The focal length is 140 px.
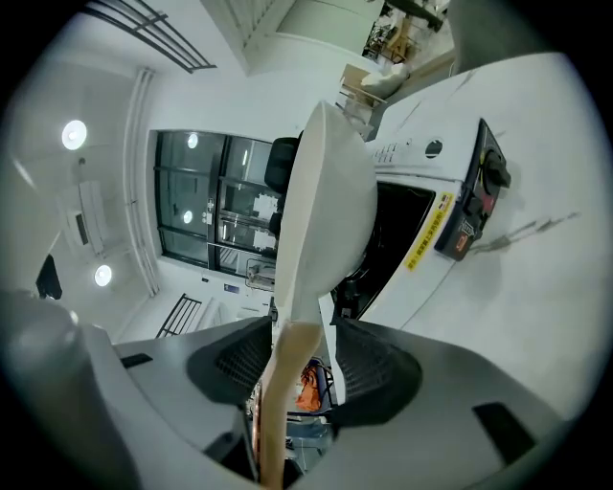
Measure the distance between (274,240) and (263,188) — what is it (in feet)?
4.10

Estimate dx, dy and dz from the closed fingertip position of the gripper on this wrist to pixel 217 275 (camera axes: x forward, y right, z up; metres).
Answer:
(3.535, -2.376, -0.702)

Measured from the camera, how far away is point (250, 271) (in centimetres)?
335.2

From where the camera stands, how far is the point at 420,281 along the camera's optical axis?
0.14m

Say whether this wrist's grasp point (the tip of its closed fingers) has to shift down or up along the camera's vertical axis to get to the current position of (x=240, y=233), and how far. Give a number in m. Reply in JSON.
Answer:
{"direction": "up", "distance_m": 0.387}

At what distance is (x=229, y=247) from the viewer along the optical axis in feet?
11.08

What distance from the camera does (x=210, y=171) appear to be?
249.1 centimetres

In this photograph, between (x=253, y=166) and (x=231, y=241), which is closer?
(x=253, y=166)

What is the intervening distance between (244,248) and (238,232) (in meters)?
0.46

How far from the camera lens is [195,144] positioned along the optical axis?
87.59 inches

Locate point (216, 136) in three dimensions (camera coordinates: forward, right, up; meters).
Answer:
(2.151, -1.690, 2.170)

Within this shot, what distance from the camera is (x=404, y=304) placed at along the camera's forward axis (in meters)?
0.15

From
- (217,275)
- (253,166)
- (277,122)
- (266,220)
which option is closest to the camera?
(277,122)

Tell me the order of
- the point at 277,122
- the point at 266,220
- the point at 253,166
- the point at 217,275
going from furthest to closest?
1. the point at 217,275
2. the point at 266,220
3. the point at 253,166
4. the point at 277,122

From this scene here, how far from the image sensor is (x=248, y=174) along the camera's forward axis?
2.66 meters

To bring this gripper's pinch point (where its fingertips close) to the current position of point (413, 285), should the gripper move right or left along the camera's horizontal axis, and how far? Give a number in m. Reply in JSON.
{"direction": "right", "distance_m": 0.131}

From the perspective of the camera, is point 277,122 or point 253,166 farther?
point 253,166

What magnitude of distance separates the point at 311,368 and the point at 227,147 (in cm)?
360.6

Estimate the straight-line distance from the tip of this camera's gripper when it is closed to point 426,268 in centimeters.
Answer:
14.6

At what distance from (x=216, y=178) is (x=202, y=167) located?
1.570 feet

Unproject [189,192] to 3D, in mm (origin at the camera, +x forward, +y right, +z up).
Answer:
(2728, -2662, 1280)

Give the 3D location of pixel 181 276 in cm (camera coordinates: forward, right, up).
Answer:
(345.4, -357.3, -82.3)

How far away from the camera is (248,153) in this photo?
8.021 ft

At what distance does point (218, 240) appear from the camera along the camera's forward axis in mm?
3353

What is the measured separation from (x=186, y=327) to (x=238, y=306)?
163.9 cm

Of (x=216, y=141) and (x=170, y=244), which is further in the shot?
(x=170, y=244)

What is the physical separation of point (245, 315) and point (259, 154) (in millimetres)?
4264
